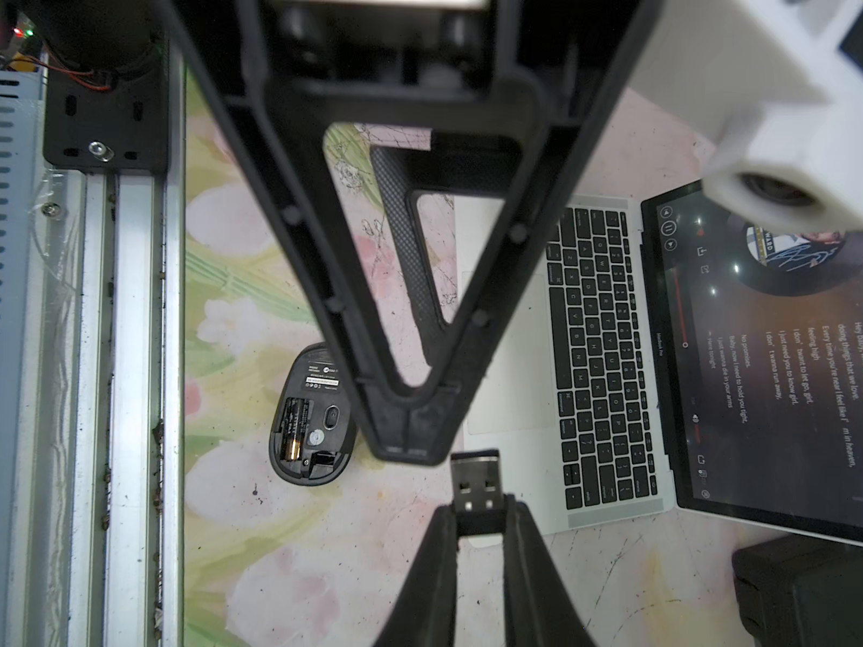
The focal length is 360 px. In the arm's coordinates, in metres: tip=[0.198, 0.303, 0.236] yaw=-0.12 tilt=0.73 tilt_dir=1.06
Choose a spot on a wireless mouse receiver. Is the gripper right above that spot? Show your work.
Wireless mouse receiver: at (473, 476)
Going straight down, the gripper lands at: (479, 522)
Gap right in the picture ~ -0.005 m
Gap up in the picture ~ 0.013 m
Picture right, in the arm's axes = (cos(yaw), sin(yaw)) = (cos(-0.12), sin(-0.12)) = (0.993, -0.120)
Picture up, in the arm's axes = (-sin(yaw), cos(yaw)) = (0.120, 0.993)
Move = gap right * picture right + gap up * picture up = -0.005 * (0.993, -0.120) + 0.013 * (0.120, 0.993) = (-0.003, 0.014) m
Target = tip + move = (0.198, 0.303) + (-0.003, 0.014) = (0.195, 0.317) m
Distance to move = sqrt((-0.003)**2 + 0.014**2) = 0.014 m
Lined up (within 0.02 m)? 0.014 < 0.02, so yes
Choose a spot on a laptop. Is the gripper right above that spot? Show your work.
Laptop: at (597, 348)
Going straight down, the gripper lands at: (479, 522)
Gap right in the picture ~ 0.196 m
Gap up in the picture ~ 0.074 m
Picture right, in the arm's axes = (cos(yaw), sin(yaw)) = (cos(-0.12), sin(-0.12)) = (0.993, -0.120)
Picture up, in the arm's axes = (-sin(yaw), cos(yaw)) = (0.120, 0.993)
Move = gap right * picture right + gap up * picture up = 0.196 * (0.993, -0.120) + 0.074 * (0.120, 0.993) = (0.204, 0.050) m
Target = tip + move = (0.198, 0.303) + (0.204, 0.050) = (0.402, 0.353) m
Distance to move = sqrt(0.204**2 + 0.050**2) = 0.210 m
Lined up (within 0.02 m)? 0.210 >= 0.02, so no
